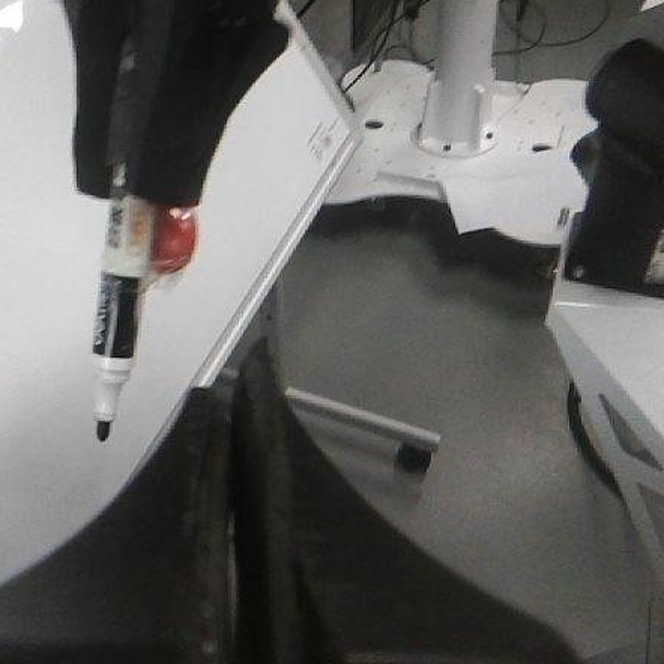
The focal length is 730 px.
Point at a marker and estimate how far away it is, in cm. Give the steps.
Pixel: (126, 250)
Edges: (98, 300), (140, 306)
Apparent span = √((140 - 98)² + (306 - 300)²) = 42 px
Physical span ≈ 1.3 cm
Distance from the camera = focal length · physical span / apparent span = 730 · 1.3 / 42 = 22.6 cm
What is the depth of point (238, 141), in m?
0.631
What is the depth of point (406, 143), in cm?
171.0
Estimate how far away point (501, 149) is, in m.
1.611
